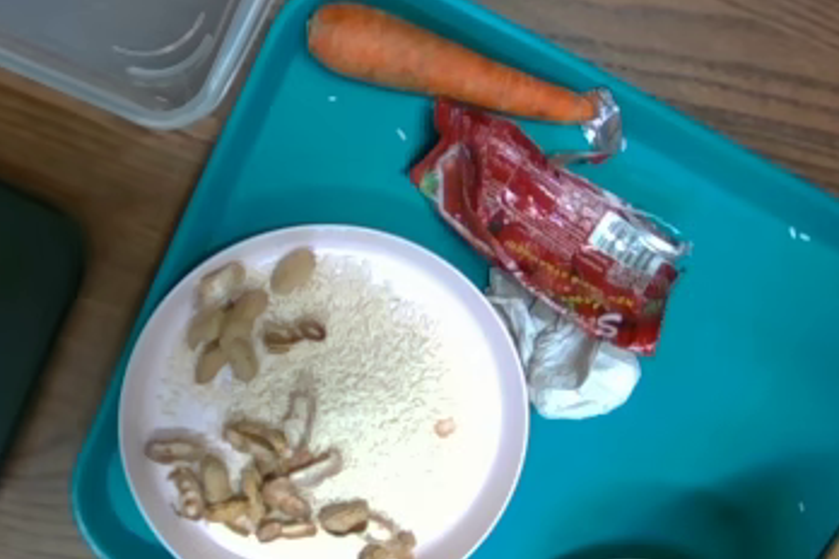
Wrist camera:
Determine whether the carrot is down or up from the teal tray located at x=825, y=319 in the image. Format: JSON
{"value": "up"}
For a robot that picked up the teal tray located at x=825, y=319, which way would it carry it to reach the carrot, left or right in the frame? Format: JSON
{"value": "left"}
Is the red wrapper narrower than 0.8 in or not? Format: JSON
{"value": false}
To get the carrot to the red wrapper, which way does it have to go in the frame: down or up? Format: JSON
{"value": "down"}
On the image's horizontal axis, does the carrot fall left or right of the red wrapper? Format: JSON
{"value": "left"}
